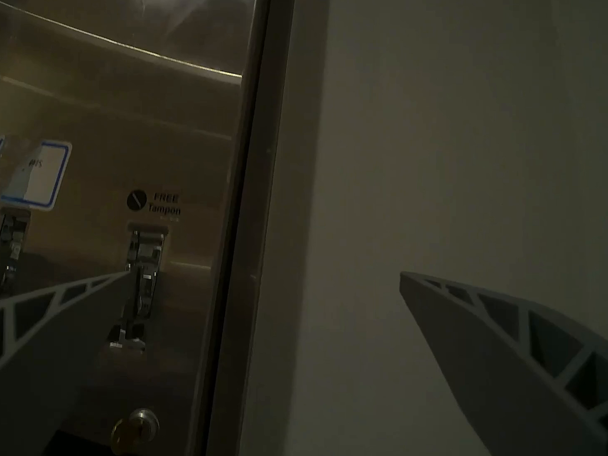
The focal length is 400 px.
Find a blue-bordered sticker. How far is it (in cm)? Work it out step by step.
Location: (35, 182)
Edges: (25, 207), (46, 140)
Size in the image = sqrt((46 - 25)^2 + (207 - 140)^2) = 70 px
Actual size: about 5.8 cm
Distance = focal length * actual size / size in the image = 400 * 5.8 / 70 = 33.1 cm
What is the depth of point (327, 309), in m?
0.30
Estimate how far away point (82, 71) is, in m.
0.35
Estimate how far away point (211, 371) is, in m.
0.27
